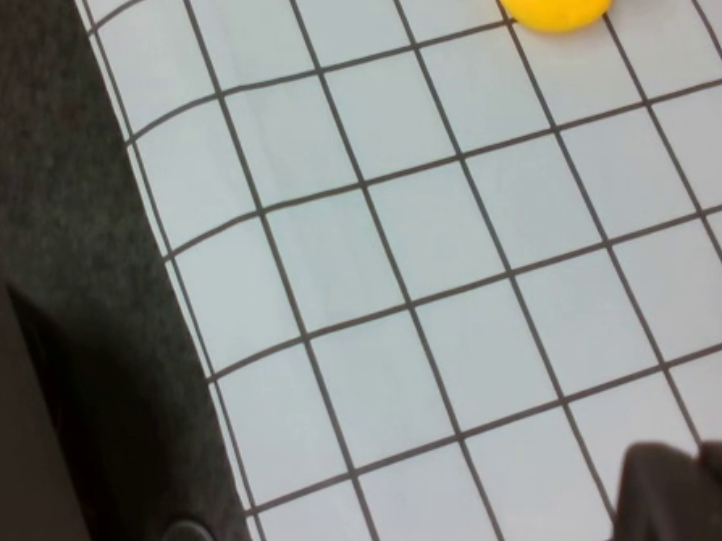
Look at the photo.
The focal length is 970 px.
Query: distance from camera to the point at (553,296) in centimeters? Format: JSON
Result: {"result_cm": 36.9}
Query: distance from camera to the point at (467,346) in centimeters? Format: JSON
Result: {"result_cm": 35.8}
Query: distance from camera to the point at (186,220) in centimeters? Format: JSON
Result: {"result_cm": 35.0}
